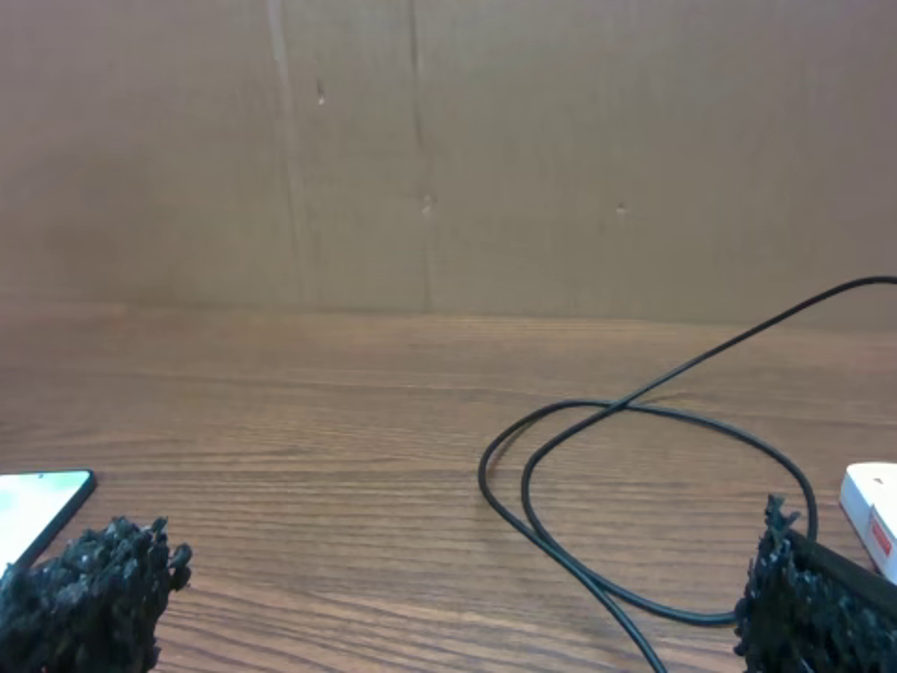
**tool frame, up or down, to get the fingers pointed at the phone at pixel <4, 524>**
down

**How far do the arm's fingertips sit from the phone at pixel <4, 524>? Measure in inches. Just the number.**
16.0

